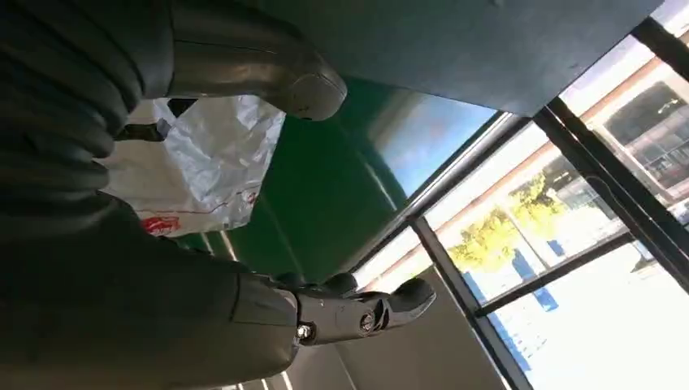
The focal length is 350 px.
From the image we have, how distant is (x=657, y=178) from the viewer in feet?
5.95

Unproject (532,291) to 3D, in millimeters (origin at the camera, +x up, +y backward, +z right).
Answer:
(-574, -2125, 1139)

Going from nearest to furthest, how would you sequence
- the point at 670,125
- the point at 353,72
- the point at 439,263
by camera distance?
the point at 353,72, the point at 670,125, the point at 439,263

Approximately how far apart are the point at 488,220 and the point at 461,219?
17.5 centimetres

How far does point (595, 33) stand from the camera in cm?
47.0

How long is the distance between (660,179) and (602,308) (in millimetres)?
752

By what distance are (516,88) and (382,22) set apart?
30.9 centimetres

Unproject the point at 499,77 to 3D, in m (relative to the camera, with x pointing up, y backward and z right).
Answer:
(0.148, -0.432, 0.190)

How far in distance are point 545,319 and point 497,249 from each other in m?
0.50

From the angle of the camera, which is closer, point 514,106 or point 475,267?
point 514,106

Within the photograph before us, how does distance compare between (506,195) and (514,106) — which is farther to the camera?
(506,195)

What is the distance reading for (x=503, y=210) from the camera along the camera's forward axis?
2206 mm

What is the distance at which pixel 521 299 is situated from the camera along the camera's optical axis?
2.22 metres

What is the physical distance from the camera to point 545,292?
213.4cm

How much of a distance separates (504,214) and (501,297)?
0.53 m

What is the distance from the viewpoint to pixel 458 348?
2.37m

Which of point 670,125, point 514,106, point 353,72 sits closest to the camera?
point 353,72

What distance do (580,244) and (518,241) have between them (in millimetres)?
321

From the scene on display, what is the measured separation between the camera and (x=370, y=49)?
0.28m

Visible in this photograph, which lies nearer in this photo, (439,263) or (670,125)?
(670,125)

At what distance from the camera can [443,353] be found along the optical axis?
242.7cm

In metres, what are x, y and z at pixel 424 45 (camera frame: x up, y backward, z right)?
(0.133, -0.309, 0.070)

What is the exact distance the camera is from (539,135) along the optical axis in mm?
2083
